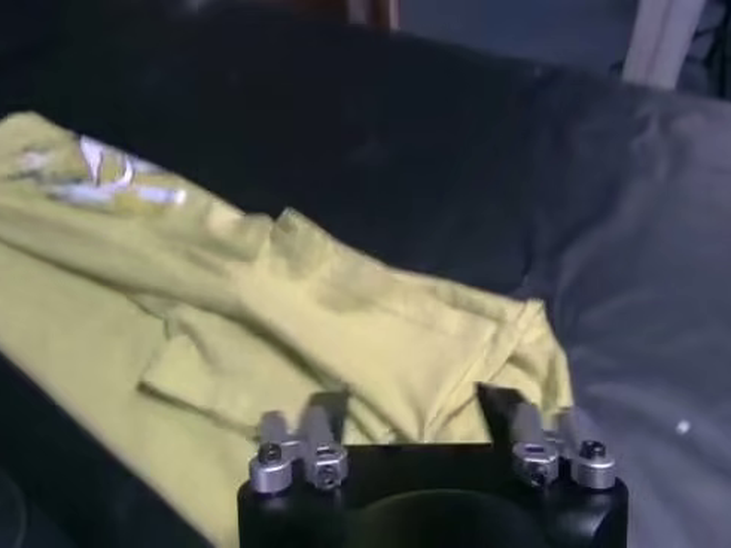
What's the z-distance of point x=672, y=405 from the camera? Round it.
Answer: ~28 centimetres
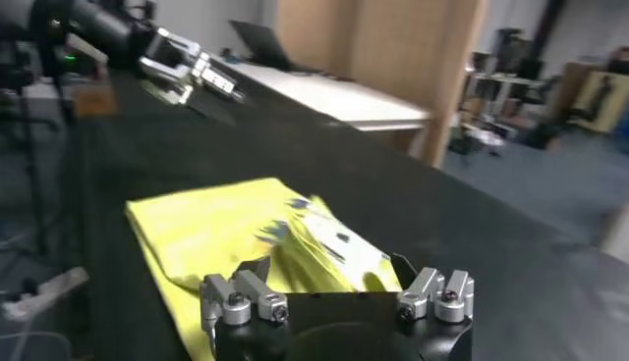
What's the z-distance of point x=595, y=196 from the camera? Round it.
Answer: ~306 centimetres
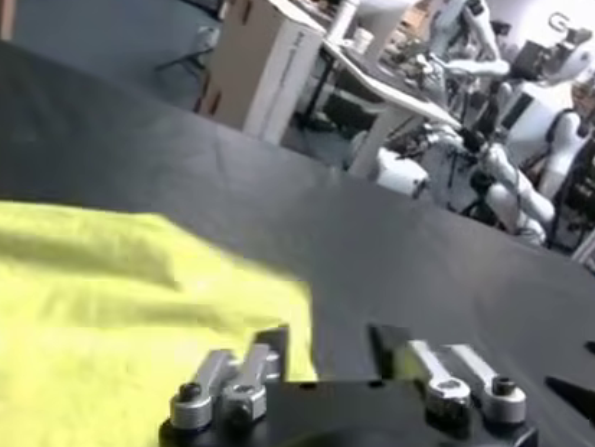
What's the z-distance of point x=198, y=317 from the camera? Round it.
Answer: ~26 centimetres
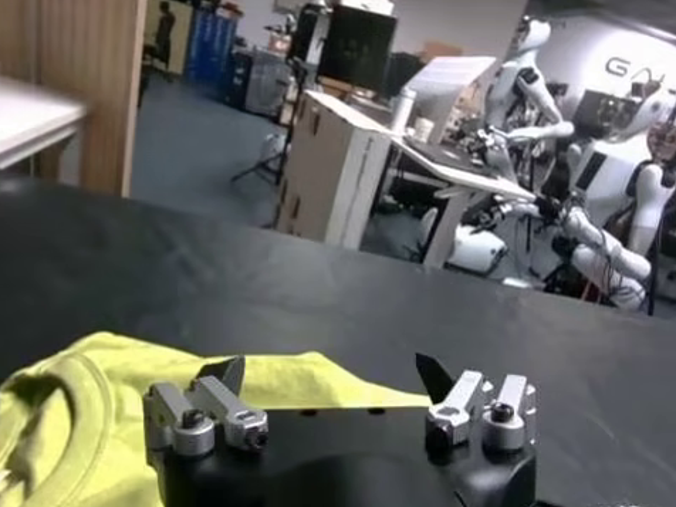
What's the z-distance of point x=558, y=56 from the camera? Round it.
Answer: ~679 centimetres
